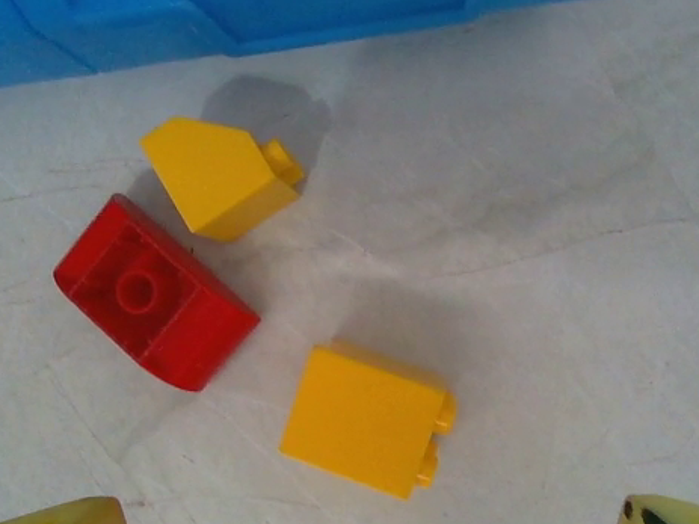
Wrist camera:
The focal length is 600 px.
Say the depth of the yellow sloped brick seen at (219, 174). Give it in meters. That's 0.165 meters.
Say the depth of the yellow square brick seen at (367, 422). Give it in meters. That's 0.161 meters.
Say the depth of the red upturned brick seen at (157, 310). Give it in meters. That's 0.179 meters.
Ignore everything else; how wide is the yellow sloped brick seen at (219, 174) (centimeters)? Approximately 2.9 centimeters.
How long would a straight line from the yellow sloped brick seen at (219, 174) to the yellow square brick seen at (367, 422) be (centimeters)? It comes to 8.0 centimeters.
